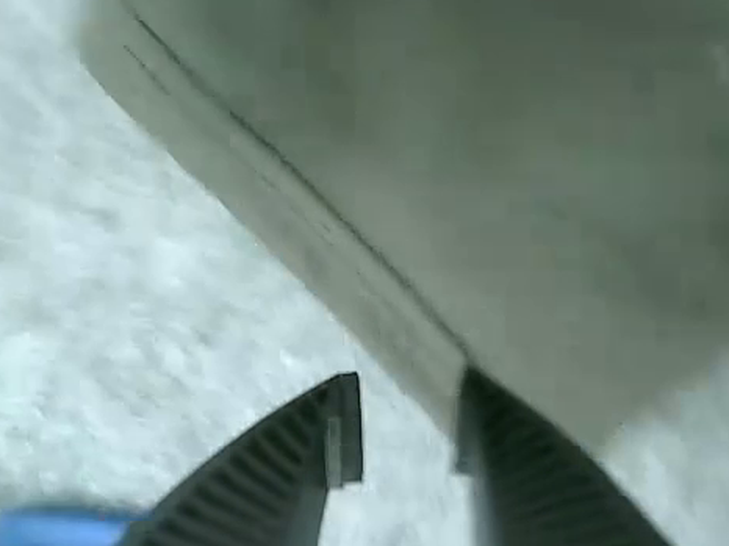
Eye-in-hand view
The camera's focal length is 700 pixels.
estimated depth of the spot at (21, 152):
184 mm
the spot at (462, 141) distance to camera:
170 mm
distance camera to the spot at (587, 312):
180 mm
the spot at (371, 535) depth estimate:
207 mm
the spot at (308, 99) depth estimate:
171 mm
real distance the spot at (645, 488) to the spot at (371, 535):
79 mm
